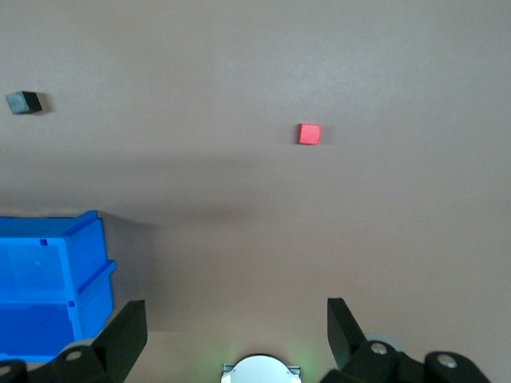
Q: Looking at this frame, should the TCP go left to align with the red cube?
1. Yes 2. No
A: 2.
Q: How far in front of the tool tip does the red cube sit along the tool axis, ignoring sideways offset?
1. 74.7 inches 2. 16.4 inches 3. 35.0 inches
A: 2.
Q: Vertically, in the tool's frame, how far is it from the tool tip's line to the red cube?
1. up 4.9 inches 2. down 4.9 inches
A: 1.
